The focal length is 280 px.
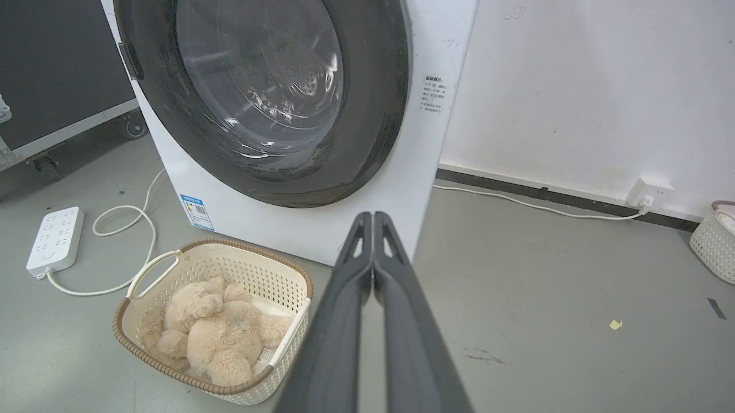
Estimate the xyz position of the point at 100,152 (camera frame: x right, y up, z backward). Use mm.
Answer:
(-1089, 207, -1109)

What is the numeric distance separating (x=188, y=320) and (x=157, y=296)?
86mm

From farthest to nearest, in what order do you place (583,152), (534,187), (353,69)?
(534,187) → (583,152) → (353,69)

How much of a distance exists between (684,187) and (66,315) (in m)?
1.688

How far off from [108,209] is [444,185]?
1111 millimetres

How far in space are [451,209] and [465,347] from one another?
1.512 feet

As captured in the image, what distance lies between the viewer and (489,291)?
0.697 metres

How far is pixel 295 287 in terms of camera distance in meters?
0.560

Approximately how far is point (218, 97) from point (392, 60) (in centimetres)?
36.2

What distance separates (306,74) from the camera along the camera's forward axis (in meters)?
0.465

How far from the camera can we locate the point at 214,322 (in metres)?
0.477

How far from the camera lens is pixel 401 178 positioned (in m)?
0.474

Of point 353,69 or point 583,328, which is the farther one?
point 583,328

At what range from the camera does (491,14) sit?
0.730 m

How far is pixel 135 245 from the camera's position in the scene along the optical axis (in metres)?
0.740

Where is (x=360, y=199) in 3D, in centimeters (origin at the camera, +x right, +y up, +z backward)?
(-1.1, 0.8, -53.0)

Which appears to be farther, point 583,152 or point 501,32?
point 583,152

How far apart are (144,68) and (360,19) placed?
396mm

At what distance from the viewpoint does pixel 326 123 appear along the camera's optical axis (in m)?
0.483

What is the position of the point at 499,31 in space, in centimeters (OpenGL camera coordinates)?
(35.7, 46.4, -74.4)

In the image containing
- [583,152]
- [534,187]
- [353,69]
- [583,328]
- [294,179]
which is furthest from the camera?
[534,187]

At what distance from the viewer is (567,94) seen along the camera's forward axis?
781 mm

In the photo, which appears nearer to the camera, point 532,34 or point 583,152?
point 532,34
